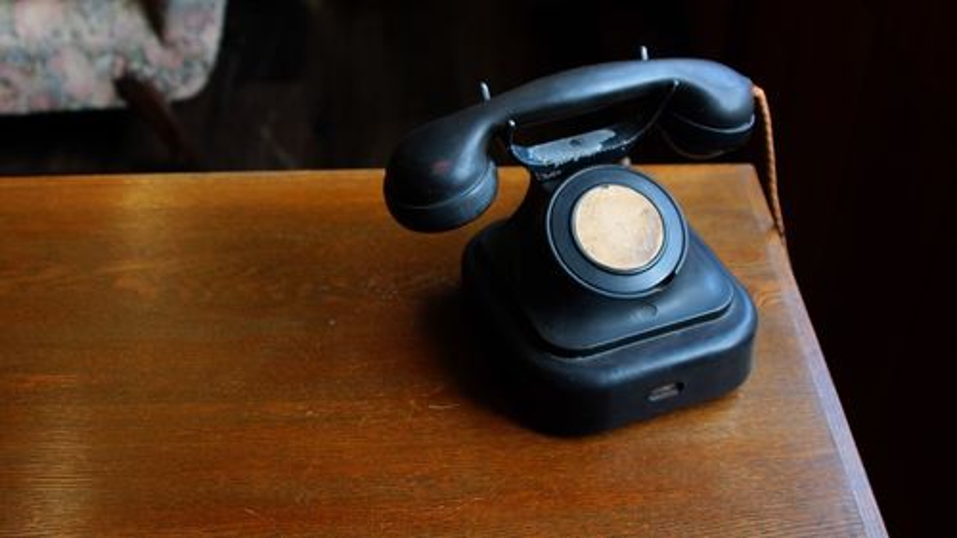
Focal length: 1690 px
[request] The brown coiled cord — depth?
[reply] 43.7 inches
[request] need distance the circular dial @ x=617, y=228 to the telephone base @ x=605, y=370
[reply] 3.4 inches
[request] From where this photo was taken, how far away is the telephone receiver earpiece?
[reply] 37.5 inches
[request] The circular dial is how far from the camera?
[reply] 39.1 inches
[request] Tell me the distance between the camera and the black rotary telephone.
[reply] 38.7 inches
